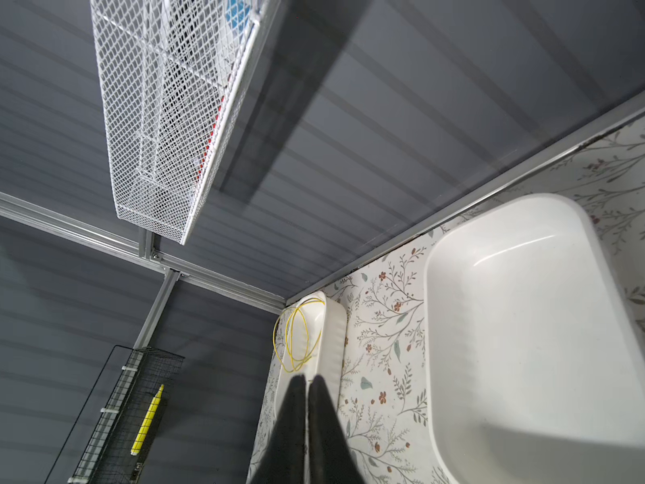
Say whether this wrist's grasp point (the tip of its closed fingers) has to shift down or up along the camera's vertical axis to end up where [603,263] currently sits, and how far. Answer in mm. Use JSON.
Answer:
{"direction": "up", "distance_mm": 34}

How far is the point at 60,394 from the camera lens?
617 millimetres

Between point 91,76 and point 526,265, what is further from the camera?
point 91,76

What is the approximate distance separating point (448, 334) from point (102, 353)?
2.693ft

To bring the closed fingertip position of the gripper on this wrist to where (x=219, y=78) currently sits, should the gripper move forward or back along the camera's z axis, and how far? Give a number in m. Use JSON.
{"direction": "forward", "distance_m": 0.133}

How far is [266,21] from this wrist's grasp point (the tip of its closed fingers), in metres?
0.236

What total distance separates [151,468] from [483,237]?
874 millimetres

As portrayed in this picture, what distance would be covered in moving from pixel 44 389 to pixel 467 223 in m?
0.931

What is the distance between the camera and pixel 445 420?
0.922 ft

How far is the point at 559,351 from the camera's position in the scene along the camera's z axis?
0.871 feet

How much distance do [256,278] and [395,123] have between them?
0.647m

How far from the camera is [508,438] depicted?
0.274 metres

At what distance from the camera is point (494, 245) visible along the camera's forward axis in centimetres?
33.4

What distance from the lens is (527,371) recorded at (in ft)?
0.923

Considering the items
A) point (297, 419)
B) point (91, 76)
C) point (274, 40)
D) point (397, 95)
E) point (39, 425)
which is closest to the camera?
point (297, 419)

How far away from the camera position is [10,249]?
65.4 cm

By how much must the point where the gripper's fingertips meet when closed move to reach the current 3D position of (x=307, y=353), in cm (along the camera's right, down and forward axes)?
(-3.2, 19.6, 54.9)

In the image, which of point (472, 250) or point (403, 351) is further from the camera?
point (403, 351)

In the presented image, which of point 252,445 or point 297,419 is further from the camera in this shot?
point 252,445

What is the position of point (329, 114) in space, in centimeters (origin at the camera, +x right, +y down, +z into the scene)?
(0.8, -16.3, 36.7)

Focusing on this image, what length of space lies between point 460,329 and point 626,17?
317mm

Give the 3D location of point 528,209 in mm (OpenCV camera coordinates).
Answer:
(206, -31, 283)

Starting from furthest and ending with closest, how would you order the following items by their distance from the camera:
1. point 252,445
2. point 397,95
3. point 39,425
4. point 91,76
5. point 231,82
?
point 252,445, point 39,425, point 91,76, point 397,95, point 231,82

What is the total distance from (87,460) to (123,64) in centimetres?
79.6

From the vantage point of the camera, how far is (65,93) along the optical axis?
389 mm

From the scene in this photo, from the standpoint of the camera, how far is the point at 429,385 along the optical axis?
0.292 metres

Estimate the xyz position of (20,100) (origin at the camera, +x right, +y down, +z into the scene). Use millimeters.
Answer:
(-490, -215, 408)
